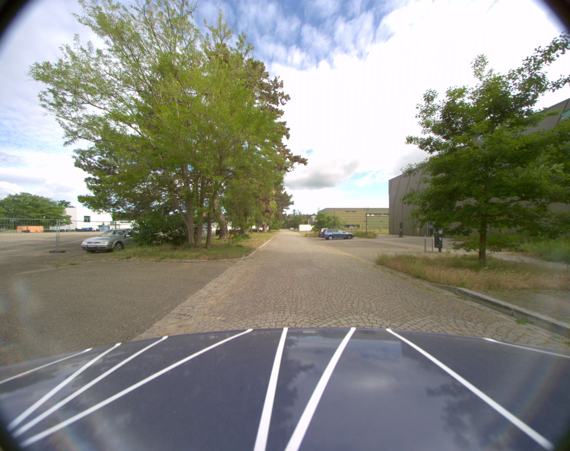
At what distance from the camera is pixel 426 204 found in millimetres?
7907

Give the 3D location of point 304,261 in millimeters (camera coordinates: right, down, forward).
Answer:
(886, 1665, 9799)

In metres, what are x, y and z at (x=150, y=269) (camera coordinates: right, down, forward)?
(-5.58, 1.72, 8.27)

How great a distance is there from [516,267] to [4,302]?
602 inches

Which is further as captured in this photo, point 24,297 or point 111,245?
point 111,245

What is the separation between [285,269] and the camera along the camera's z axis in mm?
8112

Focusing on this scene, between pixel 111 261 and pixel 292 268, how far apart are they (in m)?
8.81

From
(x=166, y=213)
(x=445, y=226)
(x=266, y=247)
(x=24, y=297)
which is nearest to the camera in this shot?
(x=24, y=297)

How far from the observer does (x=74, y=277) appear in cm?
676

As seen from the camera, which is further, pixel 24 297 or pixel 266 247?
pixel 266 247

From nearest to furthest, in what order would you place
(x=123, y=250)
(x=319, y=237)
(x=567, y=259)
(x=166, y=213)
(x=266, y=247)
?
(x=567, y=259) → (x=123, y=250) → (x=166, y=213) → (x=266, y=247) → (x=319, y=237)

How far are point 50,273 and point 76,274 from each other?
1585mm

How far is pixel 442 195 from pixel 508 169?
1846mm

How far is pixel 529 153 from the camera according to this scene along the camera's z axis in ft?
19.4

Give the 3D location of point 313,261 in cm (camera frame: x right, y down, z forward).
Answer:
(139, 167, 1005)

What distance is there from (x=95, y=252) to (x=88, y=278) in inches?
267

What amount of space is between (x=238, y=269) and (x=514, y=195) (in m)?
9.21

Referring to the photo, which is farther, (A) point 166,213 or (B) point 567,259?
(A) point 166,213

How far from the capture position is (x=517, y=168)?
6.06 m

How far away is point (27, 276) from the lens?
714 centimetres

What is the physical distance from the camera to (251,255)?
481 inches

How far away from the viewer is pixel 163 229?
11.8 meters

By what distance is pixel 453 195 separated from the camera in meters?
7.25
